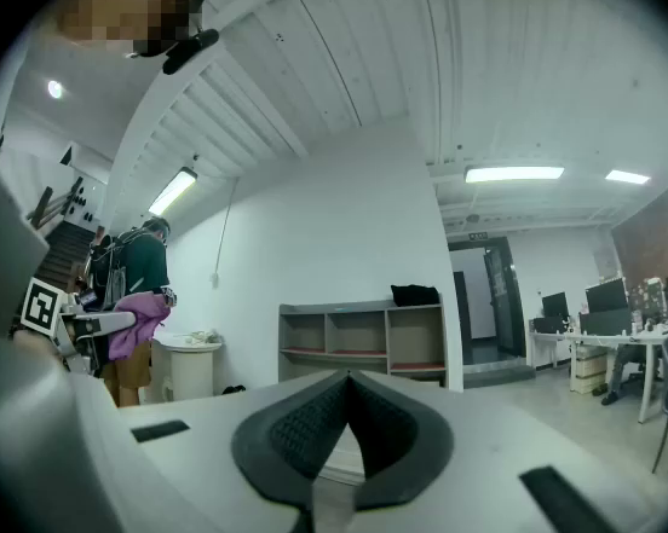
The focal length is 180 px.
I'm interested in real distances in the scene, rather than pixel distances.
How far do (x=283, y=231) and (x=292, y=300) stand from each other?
564mm

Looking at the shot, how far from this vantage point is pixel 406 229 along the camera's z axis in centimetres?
101.0

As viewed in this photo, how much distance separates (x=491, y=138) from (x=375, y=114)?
4.167 ft

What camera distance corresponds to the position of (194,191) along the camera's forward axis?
2235 mm

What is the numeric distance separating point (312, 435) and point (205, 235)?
258.6cm

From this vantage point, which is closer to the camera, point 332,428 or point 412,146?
point 332,428

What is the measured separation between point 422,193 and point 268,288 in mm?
1249

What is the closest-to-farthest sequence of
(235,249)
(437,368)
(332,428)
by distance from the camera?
1. (332,428)
2. (437,368)
3. (235,249)

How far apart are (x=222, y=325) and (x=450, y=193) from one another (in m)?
3.060

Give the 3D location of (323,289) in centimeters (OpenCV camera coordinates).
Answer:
(-6.5, 14.2, 112.1)

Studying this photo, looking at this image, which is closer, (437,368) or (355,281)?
(437,368)

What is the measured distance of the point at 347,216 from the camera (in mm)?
1204

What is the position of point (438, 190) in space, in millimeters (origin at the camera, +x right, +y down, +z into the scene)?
(1349, -1018, 2080)

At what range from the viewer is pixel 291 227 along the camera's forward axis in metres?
1.398

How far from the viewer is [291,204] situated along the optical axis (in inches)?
58.19

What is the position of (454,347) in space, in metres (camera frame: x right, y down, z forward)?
(0.582, 0.390, 0.725)

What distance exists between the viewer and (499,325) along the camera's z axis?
8.697ft

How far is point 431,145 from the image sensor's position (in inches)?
62.76

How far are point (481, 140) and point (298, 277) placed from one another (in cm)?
228.6

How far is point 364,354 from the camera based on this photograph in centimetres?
80.3

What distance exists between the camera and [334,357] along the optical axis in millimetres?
934

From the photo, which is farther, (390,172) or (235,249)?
(235,249)

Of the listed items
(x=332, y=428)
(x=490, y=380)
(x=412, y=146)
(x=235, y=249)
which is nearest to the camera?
(x=332, y=428)
